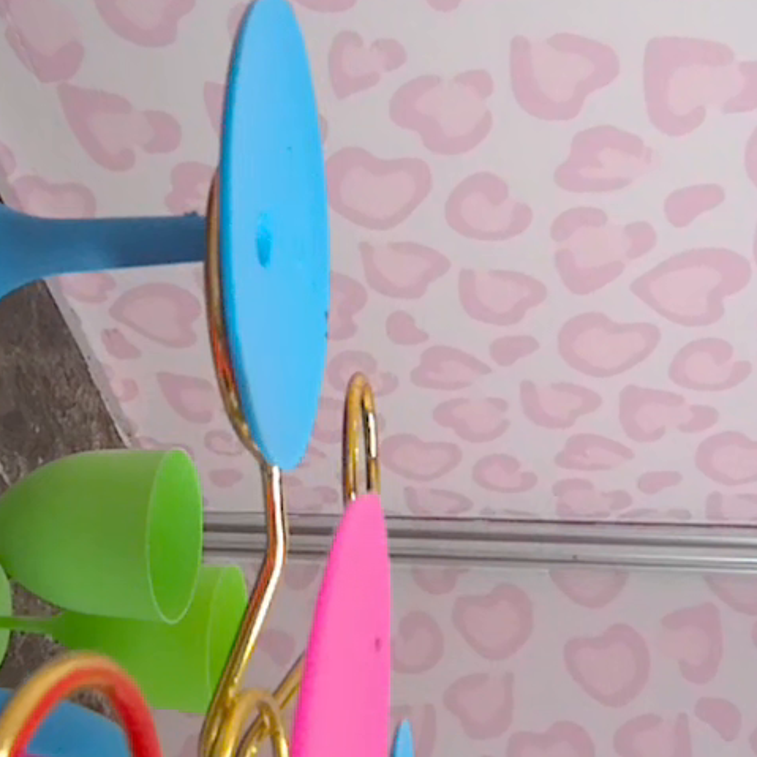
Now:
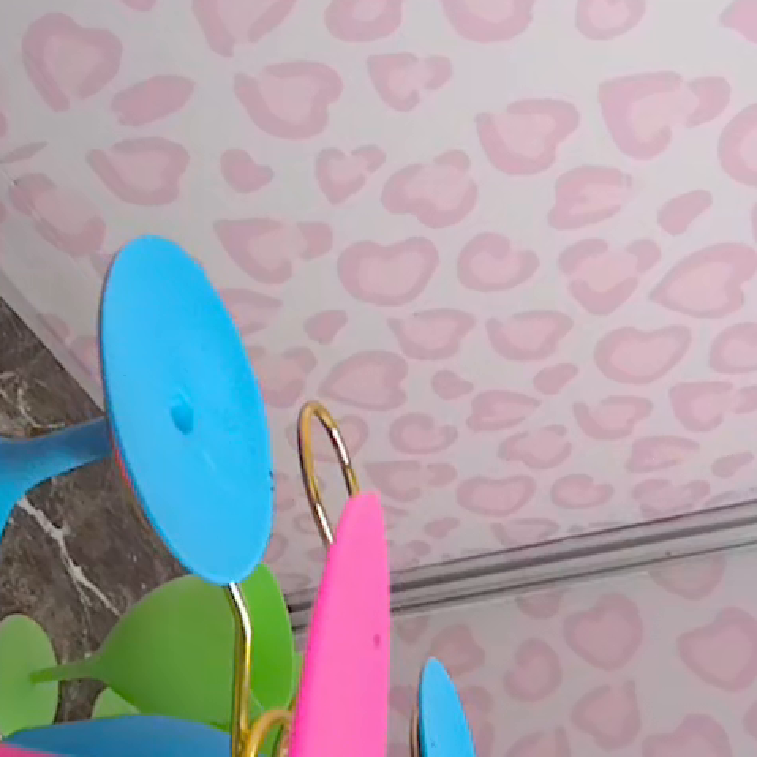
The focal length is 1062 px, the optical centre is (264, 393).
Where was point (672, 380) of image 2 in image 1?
[627, 380]
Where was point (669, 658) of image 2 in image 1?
[552, 660]
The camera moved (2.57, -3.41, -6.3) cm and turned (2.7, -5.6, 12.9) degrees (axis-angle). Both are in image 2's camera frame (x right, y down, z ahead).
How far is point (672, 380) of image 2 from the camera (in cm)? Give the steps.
In image 1: (627, 380)
Lens distortion: small
Without the rotation = (627, 380) rotated by (-2.7, 5.6, -12.9) degrees = (739, 334)
Disparity in x = 739 − 672 = 67 px
Pixels from centre = 739 − 264 = 475 px
Depth = (focal length × move right − pixels from centre × move ahead) / disparity = (1062 × 2.57 − 475 × (-6.3)) / 67 = (2729.34 − (-2992.5)) / 67 = 5721.84 / 67 = 85.4 cm
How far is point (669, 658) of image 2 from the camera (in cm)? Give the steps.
In image 1: (552, 660)
Lens distortion: small, but non-square pixels can throw off triangulation
Estimated depth ≈ 97.2 cm
